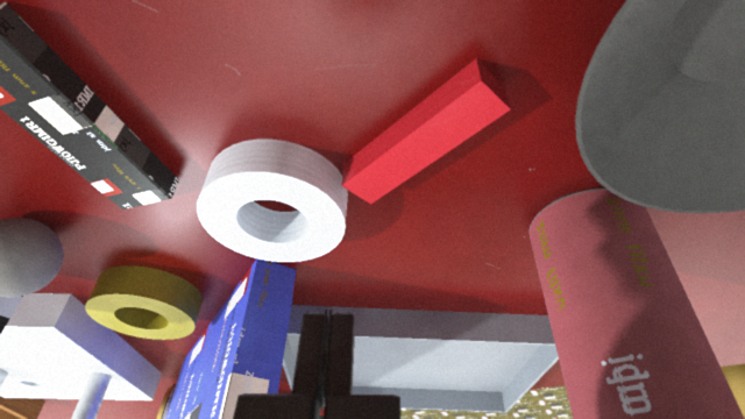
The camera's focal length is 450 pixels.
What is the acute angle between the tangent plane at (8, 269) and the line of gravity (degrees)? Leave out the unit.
42
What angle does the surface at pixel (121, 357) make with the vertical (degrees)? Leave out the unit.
0
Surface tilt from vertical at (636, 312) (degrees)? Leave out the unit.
0
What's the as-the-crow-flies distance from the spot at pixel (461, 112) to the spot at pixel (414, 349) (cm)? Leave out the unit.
24
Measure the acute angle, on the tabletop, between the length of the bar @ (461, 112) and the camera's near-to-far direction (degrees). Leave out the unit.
41
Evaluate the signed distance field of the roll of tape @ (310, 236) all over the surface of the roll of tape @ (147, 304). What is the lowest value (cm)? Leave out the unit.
8
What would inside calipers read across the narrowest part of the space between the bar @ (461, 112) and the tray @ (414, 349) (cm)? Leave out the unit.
13
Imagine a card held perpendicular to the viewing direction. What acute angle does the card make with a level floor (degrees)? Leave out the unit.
51
